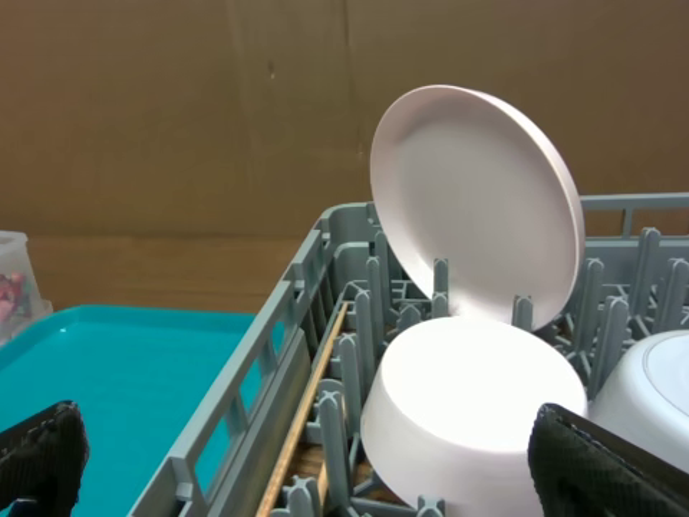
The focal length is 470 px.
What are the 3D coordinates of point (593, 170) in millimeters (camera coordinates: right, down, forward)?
(277, -99, 542)

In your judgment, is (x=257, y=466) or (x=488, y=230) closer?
(x=257, y=466)

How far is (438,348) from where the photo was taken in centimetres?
25.7

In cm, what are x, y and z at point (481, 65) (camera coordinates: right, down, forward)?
(14.9, -21.1, 52.1)

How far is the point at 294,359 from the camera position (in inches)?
13.19

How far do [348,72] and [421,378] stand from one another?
0.429 meters

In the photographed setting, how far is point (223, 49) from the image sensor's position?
583 mm

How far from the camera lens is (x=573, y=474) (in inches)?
3.29

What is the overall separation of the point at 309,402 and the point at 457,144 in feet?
0.690

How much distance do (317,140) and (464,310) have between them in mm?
332

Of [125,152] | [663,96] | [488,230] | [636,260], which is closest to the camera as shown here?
[488,230]

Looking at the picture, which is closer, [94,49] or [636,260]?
[636,260]

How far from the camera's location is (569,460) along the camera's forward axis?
8.5 centimetres

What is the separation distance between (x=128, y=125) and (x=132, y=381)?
43.0 centimetres

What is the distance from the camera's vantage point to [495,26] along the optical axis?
0.501 meters

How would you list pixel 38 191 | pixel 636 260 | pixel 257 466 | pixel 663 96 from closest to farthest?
pixel 257 466
pixel 636 260
pixel 663 96
pixel 38 191

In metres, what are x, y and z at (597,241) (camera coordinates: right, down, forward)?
(0.222, -0.015, 0.428)

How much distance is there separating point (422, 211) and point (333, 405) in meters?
0.194

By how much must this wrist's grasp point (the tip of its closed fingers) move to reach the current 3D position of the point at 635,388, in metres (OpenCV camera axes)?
(0.135, 0.023, 0.119)

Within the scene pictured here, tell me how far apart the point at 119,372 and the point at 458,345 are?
32.2cm

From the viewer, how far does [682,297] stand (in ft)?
1.154

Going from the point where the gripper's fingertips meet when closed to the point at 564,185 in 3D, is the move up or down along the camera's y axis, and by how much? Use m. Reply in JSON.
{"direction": "up", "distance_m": 0.072}

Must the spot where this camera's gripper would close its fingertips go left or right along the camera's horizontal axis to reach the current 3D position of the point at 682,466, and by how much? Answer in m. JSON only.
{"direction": "right", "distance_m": 0.138}

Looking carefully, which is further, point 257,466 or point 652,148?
point 652,148

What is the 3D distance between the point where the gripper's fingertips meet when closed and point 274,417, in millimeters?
224

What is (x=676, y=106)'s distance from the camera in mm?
497

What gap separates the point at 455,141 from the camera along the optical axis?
32.3cm
